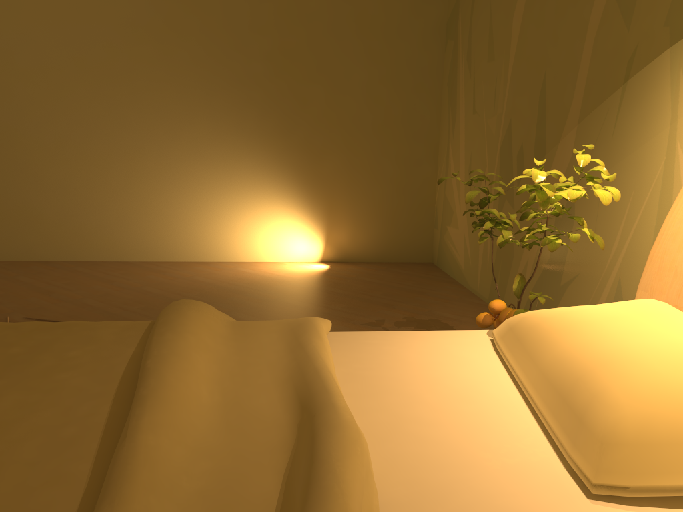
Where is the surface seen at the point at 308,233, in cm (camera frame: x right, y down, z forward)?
(-25, -18, 452)

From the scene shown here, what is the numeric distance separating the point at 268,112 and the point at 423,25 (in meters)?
1.30

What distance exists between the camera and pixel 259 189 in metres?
4.40

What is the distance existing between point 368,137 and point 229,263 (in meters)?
1.41

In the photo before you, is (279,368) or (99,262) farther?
(99,262)

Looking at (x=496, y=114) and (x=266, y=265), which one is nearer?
(x=496, y=114)

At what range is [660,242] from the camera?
177 centimetres

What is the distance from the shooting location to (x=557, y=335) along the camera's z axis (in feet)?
4.45

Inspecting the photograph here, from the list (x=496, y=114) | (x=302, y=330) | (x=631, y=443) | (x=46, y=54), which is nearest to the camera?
(x=631, y=443)

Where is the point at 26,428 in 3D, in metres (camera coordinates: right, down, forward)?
(-0.55, 0.30, 1.03)

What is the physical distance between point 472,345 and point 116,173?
11.1ft

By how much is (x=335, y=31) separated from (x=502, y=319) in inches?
116

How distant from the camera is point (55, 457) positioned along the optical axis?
3.10 ft

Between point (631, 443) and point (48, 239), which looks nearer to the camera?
point (631, 443)

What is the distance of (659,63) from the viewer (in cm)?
202

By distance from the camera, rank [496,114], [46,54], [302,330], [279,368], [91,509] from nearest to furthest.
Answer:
[91,509] < [279,368] < [302,330] < [496,114] < [46,54]

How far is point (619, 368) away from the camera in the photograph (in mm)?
1114

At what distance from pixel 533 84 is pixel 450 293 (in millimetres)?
1376

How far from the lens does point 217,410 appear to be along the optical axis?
1121 millimetres

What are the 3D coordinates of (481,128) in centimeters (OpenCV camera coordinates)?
(86, -79, 364)

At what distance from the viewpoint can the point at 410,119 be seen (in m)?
4.45

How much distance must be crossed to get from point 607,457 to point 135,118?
3.96 meters

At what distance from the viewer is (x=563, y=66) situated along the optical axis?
2.66 m
